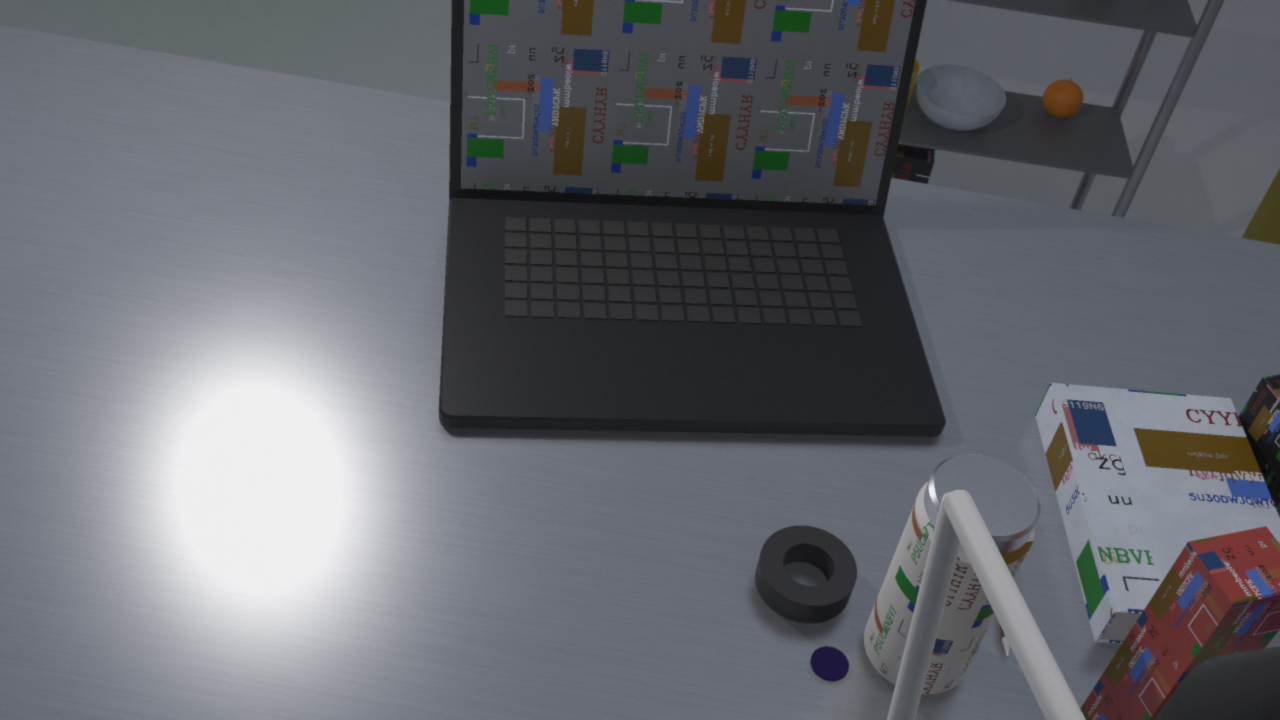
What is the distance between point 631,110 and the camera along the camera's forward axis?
3.354ft

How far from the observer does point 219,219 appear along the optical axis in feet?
3.34

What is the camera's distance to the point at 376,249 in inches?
39.92

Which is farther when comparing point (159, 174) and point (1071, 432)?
point (159, 174)

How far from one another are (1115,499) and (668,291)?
344mm

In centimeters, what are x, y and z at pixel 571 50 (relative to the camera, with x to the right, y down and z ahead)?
(-5.1, -22.9, 99.3)

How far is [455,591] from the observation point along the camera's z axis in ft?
2.64

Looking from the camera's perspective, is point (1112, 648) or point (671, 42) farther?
point (671, 42)

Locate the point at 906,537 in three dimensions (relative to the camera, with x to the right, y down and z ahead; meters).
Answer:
(0.145, 0.097, 0.729)

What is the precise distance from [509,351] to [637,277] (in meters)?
0.12

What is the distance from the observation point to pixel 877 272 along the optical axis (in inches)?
40.88

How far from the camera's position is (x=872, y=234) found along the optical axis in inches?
42.17

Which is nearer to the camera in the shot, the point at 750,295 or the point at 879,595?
the point at 879,595

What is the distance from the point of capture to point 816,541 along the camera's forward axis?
83.6 cm

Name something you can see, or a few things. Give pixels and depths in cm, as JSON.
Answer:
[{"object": "book", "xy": [1145, 489], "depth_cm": 87.7}, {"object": "laptop", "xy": [680, 218], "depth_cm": 106.0}]

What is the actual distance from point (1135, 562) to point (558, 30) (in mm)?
542

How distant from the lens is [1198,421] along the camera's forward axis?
36.52 inches

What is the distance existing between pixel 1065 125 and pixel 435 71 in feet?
3.90
